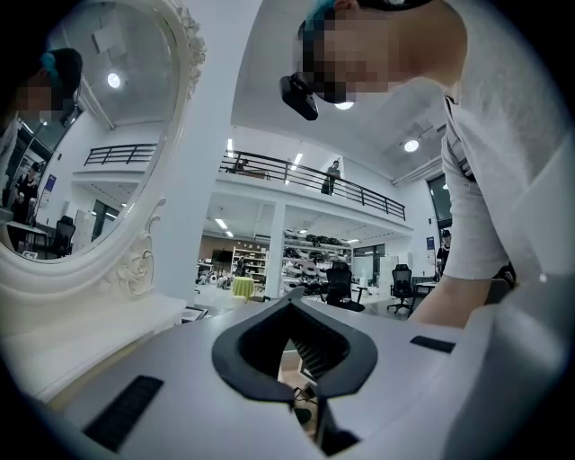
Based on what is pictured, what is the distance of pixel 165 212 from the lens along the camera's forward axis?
0.402m

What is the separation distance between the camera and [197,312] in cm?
44.9

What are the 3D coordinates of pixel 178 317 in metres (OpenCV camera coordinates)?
(-0.320, 0.253, 0.292)

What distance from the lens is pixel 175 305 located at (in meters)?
0.322

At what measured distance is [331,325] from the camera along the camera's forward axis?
6.5cm

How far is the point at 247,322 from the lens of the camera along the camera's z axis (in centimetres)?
7.1

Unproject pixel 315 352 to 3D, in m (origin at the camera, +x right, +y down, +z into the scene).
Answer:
(0.018, 0.079, 0.069)

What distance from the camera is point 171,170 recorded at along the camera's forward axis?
0.384 m

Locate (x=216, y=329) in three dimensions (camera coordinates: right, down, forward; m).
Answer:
(-0.039, 0.053, 0.059)

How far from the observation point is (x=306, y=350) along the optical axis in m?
0.077

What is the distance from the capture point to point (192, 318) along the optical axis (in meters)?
0.386

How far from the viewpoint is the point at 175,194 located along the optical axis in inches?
18.21
